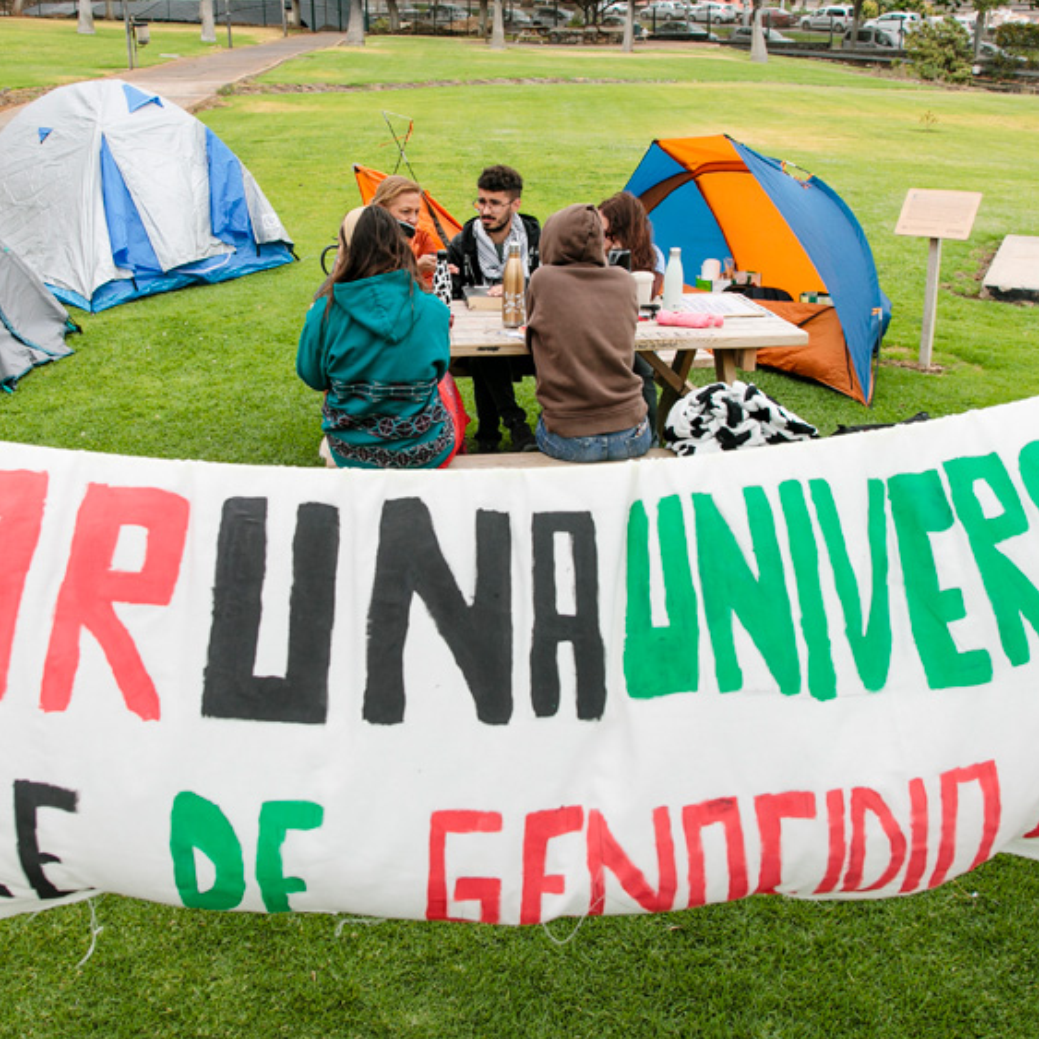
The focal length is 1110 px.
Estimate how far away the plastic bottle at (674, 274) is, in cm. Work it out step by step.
Edge pixels: (676, 246), (671, 310)
Real size ≈ 34.6 cm
Size in pixels = sqrt((676 - 671)^2 + (310 - 246)^2) = 64 px
Distance = focal length * real size / size in pixels = 1110 * 34.6 / 64 = 600.1 cm
